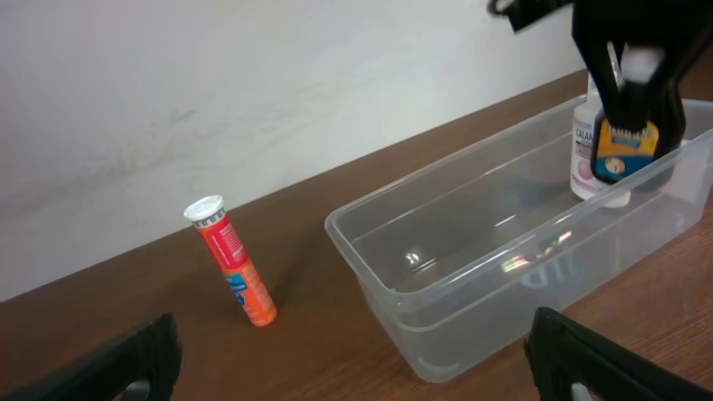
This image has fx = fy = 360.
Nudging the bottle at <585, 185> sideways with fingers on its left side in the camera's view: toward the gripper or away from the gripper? away from the gripper
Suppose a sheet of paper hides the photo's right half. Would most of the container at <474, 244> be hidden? yes
